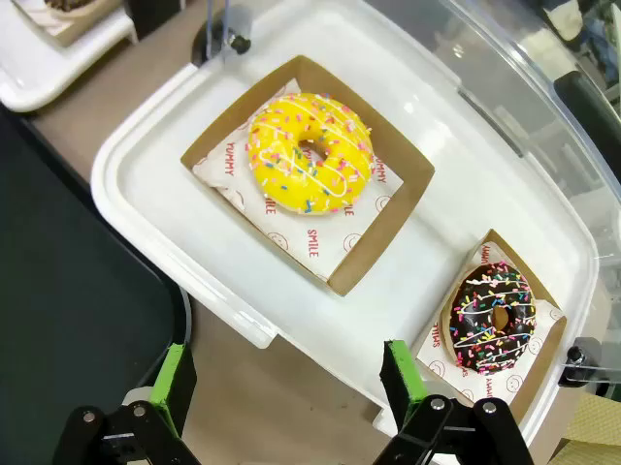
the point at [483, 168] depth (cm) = 32
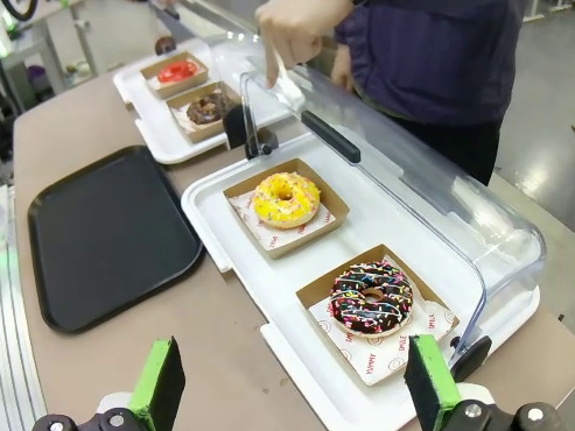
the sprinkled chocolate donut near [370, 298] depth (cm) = 45
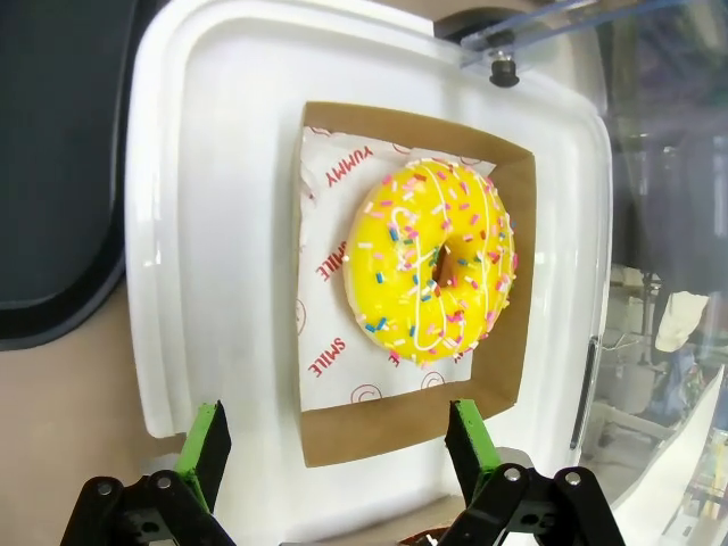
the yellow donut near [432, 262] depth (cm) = 17
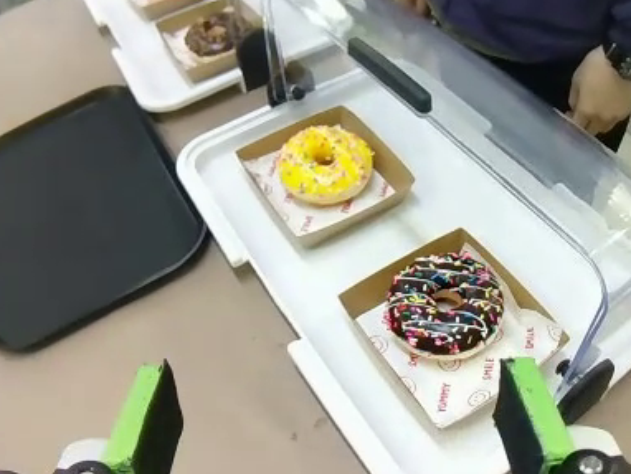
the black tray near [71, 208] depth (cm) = 63
